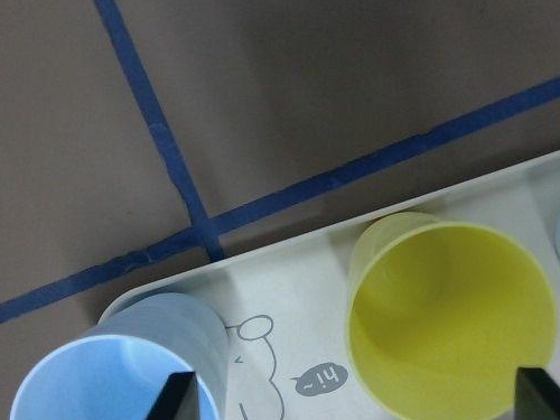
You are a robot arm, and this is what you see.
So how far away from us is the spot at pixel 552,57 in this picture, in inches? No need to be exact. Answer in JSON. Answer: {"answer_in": 10}
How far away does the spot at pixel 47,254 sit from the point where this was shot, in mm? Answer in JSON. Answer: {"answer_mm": 271}
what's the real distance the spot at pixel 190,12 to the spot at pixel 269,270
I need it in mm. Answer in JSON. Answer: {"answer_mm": 132}
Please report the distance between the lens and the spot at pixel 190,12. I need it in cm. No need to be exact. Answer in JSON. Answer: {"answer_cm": 25}
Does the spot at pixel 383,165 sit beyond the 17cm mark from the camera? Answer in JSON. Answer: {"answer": true}
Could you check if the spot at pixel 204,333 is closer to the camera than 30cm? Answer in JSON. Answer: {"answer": true}
